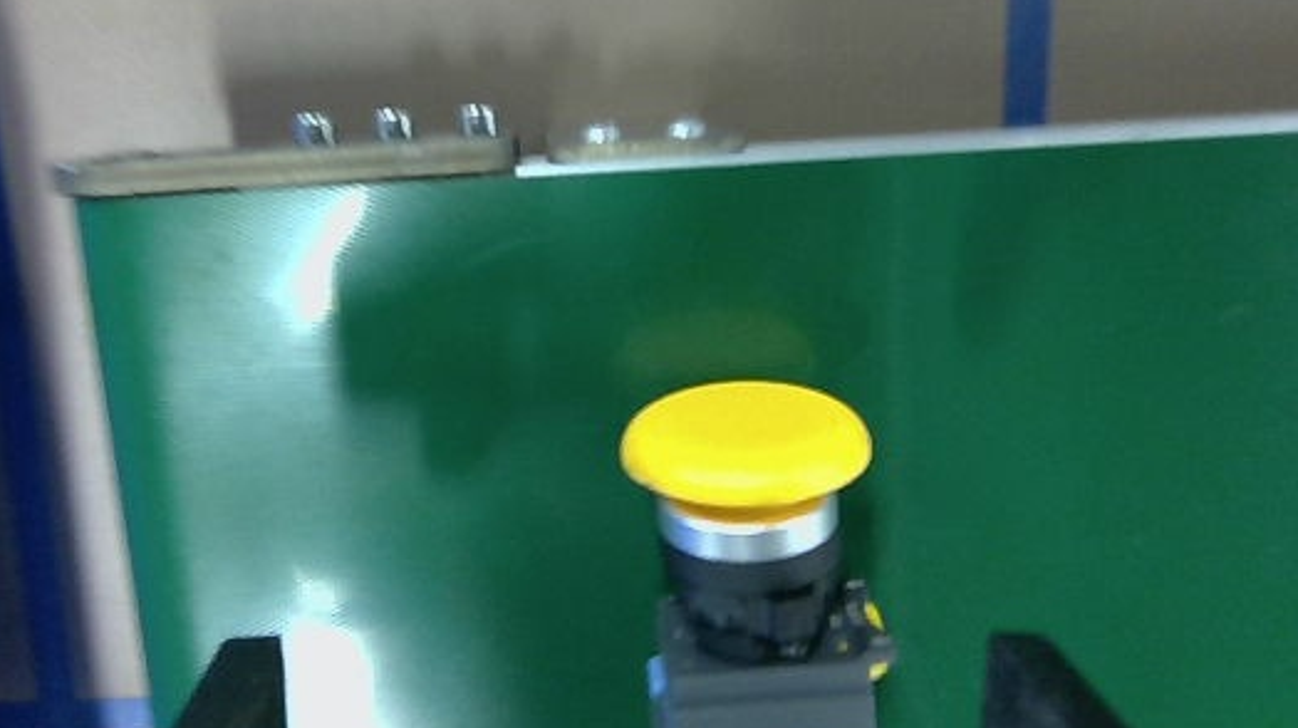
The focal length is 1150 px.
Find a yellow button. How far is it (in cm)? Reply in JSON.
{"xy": [717, 446], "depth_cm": 19.1}
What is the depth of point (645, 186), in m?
0.195
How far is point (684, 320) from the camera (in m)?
0.200
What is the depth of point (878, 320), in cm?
20.0
